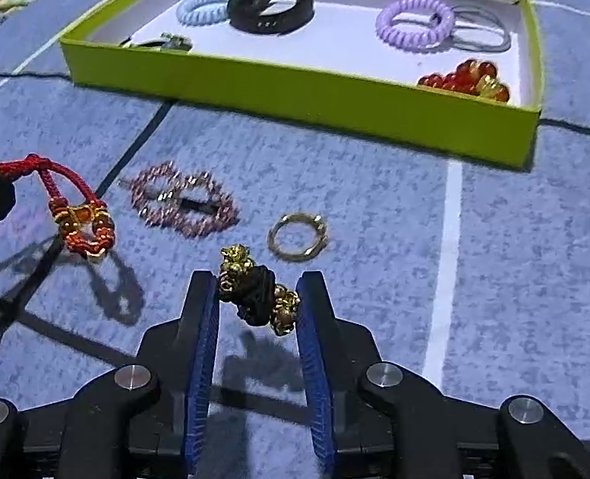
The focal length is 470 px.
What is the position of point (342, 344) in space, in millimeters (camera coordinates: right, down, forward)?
(10, 22, 94)

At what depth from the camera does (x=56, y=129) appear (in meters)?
0.24

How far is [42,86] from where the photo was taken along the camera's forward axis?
275 mm

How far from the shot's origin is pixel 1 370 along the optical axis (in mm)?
147

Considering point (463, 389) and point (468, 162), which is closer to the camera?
point (463, 389)

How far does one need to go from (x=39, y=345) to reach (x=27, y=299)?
0.02 meters

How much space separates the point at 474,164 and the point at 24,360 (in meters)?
0.21

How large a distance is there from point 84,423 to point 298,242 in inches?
4.95

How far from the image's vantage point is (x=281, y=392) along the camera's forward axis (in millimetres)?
145

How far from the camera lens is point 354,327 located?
101 mm

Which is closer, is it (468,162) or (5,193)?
(5,193)

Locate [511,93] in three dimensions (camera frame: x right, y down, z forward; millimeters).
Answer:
(124, -77, 235)

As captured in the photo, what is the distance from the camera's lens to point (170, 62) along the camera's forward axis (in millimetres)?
227

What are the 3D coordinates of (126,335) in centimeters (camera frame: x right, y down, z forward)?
(-6.0, 3.6, 15.9)

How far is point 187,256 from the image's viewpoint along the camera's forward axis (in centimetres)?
18.2

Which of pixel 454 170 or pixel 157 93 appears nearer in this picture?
pixel 454 170

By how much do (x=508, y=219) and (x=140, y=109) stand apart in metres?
0.20

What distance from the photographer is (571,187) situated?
188mm

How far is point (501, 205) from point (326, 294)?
0.11m

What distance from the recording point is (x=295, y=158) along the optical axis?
0.21 meters

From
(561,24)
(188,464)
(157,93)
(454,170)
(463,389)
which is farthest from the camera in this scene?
(561,24)

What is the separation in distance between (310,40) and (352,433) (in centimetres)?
25.9

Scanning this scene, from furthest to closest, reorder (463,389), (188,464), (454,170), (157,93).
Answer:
1. (157,93)
2. (454,170)
3. (463,389)
4. (188,464)
